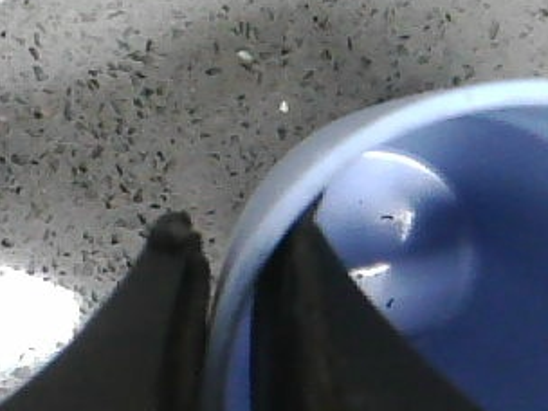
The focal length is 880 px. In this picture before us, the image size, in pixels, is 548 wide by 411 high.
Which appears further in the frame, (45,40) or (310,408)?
(45,40)

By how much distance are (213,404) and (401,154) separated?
10.4 centimetres

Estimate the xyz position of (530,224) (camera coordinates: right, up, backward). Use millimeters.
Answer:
(48, -3, -169)

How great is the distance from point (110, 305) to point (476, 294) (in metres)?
0.113

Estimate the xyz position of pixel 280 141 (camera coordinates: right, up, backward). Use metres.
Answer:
(0.001, 0.015, -0.203)

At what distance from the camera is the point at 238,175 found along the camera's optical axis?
0.203m

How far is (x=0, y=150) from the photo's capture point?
0.195 metres

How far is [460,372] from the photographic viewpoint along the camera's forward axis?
18.2 centimetres

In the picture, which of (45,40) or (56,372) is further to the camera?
(45,40)

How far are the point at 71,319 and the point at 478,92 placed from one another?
0.124 meters

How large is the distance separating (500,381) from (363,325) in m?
0.093

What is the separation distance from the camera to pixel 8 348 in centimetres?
20.1

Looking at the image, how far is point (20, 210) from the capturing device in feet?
0.648

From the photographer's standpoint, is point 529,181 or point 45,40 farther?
point 45,40

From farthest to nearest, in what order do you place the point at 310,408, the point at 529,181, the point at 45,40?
the point at 45,40
the point at 529,181
the point at 310,408

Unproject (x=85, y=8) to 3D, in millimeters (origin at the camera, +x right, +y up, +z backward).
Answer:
(-42, 44, -194)

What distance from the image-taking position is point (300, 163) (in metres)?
0.117

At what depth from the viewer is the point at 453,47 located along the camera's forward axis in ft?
0.675

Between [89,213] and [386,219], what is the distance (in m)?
0.066

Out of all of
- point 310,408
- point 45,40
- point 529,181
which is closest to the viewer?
point 310,408

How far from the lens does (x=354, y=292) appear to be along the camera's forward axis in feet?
0.316

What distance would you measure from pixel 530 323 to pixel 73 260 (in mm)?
98

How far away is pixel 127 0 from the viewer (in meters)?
0.195
